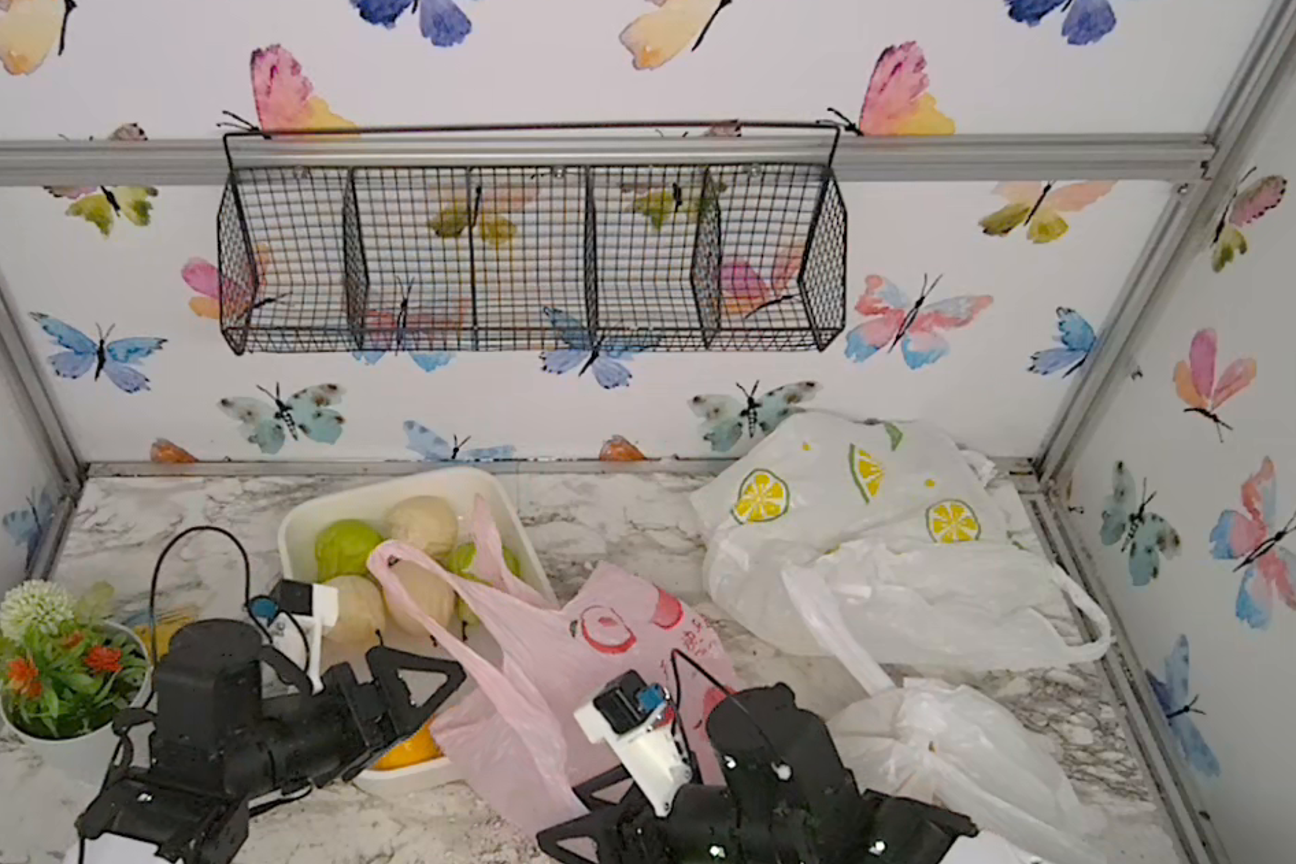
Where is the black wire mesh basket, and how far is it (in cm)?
(737, 236), 99.5 cm
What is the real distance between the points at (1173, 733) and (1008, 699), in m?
0.185
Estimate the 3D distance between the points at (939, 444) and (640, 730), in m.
0.688
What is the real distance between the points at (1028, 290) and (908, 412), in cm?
18.2
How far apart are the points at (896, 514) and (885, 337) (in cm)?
19.7
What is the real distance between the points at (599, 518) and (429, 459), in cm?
22.9
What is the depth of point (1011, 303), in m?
1.104
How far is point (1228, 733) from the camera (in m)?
1.033
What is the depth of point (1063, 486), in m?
1.261
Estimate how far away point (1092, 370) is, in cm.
114.6
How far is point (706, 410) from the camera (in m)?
1.218
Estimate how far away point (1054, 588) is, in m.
1.110
